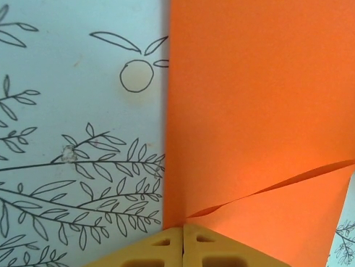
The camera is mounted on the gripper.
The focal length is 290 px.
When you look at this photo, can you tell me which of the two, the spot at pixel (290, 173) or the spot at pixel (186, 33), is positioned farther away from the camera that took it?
the spot at pixel (290, 173)
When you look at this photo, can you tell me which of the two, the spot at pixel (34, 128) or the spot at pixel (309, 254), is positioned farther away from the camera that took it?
the spot at pixel (309, 254)
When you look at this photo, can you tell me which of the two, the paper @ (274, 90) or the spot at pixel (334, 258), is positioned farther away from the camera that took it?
the spot at pixel (334, 258)
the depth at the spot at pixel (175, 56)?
72 mm
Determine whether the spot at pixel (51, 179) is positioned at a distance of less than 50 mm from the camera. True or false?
false
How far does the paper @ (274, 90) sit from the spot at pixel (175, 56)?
38 mm
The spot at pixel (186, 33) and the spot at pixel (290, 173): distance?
70 mm
